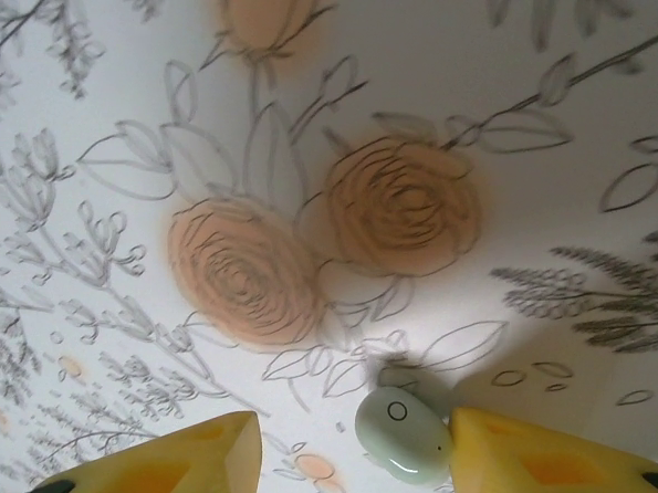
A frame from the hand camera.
fingertip-to-mint earbud distance: 1 cm
